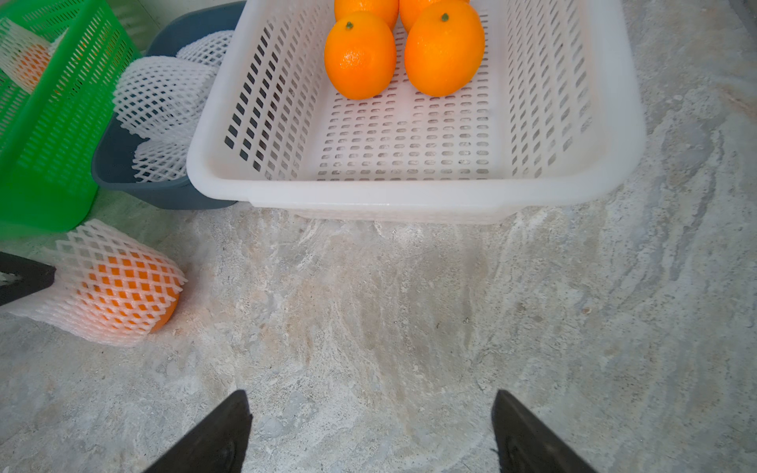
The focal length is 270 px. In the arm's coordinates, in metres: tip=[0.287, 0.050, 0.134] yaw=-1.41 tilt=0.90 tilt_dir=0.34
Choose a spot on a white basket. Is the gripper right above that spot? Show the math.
White basket: at (409, 196)
Where the gripper would land: (402, 389)
Gap right in the picture ≈ 0.017 m
Gap up in the picture ≈ 0.092 m
Picture right, in the arm's axes = (cos(yaw), sin(yaw)) = (cos(-1.41), sin(-1.41)) = (0.160, -0.987)
Picture up, in the arm's axes = (-sin(yaw), cos(yaw)) = (0.987, 0.160)
Move = gap right × picture right + gap up × picture up = 0.017 × (0.160, -0.987) + 0.092 × (0.987, 0.160) = (0.094, -0.002) m
Target = tip + move = (0.287, 0.050) + (0.094, -0.002) = (0.381, 0.048) m
Length of the move = √(0.094² + (-0.002)²) = 0.094 m
Lined up (within 0.02 m)? 0.094 ≥ 0.02, so no
